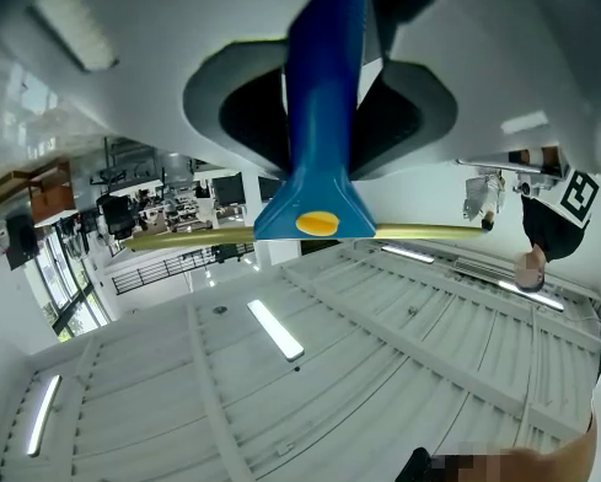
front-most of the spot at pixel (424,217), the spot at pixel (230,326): The spot at pixel (230,326).
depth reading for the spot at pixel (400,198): 4.77 meters.
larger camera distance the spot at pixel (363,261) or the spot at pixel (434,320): The spot at pixel (363,261).
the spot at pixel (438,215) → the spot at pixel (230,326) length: 5.11 meters.
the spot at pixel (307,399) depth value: 1.33 meters.
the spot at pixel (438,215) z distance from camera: 3.98 meters.
